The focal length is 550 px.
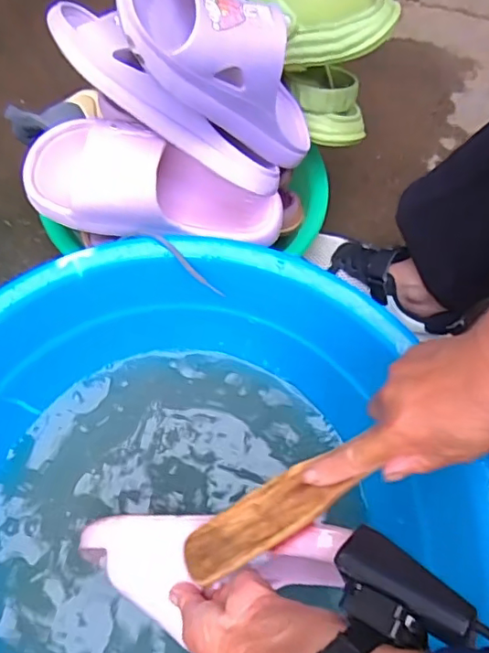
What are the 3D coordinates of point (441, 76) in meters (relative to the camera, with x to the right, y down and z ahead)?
(0.301, -0.385, 0.863)

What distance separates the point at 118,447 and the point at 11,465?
0.332 feet

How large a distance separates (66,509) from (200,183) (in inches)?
13.31

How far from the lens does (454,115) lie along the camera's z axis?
833 mm

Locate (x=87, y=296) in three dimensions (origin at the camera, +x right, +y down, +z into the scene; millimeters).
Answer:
(-144, -27, 494)

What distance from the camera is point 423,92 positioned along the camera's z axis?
84.4cm

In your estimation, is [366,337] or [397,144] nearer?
[366,337]

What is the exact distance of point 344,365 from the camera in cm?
51.8

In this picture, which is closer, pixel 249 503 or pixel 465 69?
pixel 249 503

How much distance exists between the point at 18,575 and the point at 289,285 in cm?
34.4

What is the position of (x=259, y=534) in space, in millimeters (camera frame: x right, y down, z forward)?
(9, 137, 376)

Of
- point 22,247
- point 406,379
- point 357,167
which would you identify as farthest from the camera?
point 357,167

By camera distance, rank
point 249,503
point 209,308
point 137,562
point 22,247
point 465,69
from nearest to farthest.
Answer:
point 249,503, point 137,562, point 209,308, point 22,247, point 465,69

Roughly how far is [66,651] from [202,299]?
319 millimetres

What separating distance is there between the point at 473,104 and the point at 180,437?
26.59 inches

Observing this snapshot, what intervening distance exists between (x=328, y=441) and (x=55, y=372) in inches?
10.89

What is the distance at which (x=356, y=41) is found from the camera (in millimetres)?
485

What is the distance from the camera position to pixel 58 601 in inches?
18.49

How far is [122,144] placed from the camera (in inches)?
19.20

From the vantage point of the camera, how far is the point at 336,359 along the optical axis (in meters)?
0.520

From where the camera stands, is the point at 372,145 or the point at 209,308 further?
the point at 372,145

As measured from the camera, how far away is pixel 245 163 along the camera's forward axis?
19.16 inches

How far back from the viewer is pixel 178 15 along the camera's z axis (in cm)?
41.4
